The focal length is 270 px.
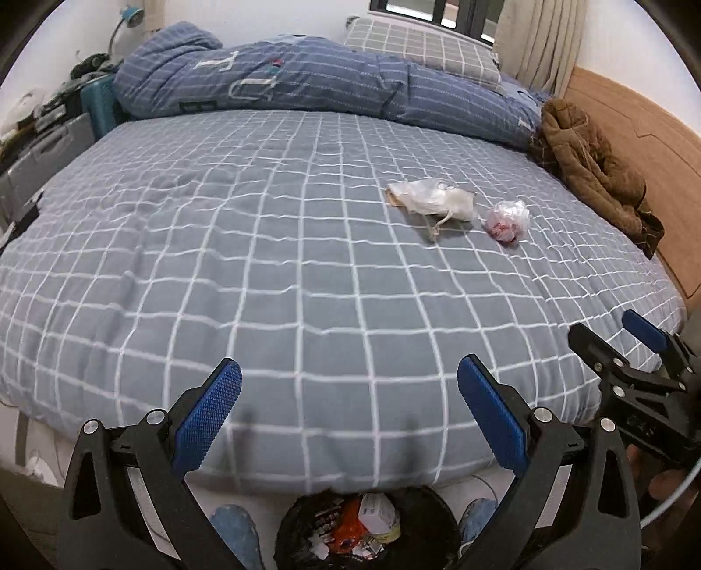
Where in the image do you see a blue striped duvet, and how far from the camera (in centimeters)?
[280,76], 58.5 centimeters

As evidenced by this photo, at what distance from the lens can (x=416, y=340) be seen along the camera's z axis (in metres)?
0.189

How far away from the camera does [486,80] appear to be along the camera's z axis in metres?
0.657

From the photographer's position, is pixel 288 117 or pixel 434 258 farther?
pixel 288 117

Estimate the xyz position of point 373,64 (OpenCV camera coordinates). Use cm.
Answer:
(7.6, -65.3, 58.6)

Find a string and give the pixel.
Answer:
(442,221)

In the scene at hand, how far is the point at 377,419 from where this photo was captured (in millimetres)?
157

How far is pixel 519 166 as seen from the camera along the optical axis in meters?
0.662

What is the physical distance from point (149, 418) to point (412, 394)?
152 mm

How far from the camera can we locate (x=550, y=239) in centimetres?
35.3

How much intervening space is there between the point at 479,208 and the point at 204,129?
0.647 metres

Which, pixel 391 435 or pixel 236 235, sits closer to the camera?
pixel 391 435

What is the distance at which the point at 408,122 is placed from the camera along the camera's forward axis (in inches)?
28.11

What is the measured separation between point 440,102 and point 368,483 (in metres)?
0.907

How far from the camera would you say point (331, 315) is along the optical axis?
0.660ft

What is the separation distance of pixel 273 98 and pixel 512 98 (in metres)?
0.870

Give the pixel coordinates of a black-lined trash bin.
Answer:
(368, 532)

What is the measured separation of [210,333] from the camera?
0.173 m

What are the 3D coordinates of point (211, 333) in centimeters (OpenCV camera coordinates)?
(-9.8, 3.3, 17.4)

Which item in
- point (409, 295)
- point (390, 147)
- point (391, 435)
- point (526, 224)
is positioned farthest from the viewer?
point (390, 147)
